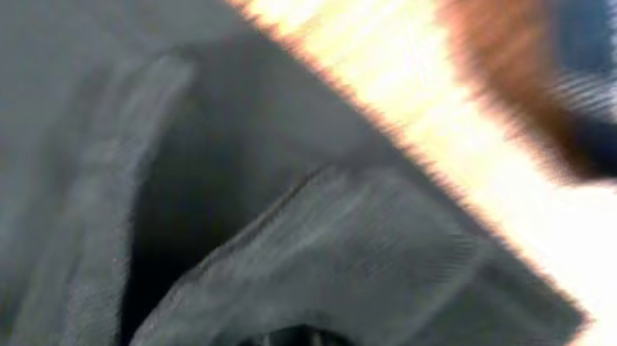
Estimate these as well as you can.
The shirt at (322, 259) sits 10.2 centimetres from the camera.
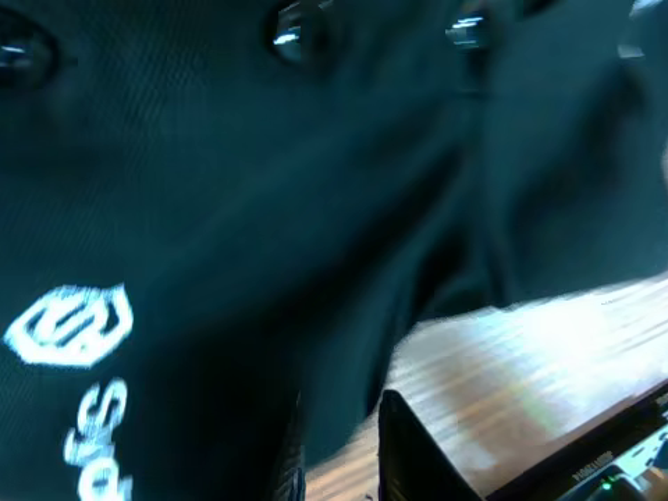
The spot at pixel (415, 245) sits 15.5 centimetres from the camera.
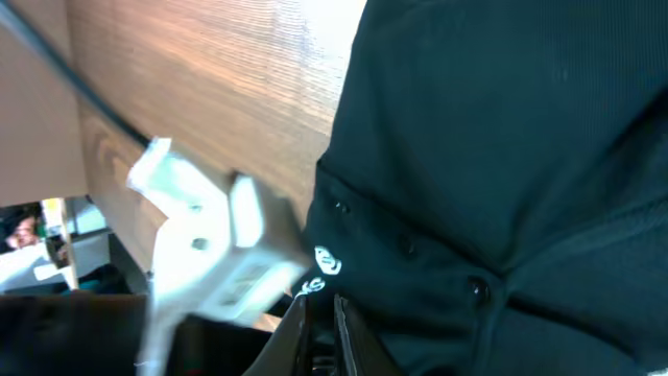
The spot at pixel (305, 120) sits 27.1 centimetres from the camera.
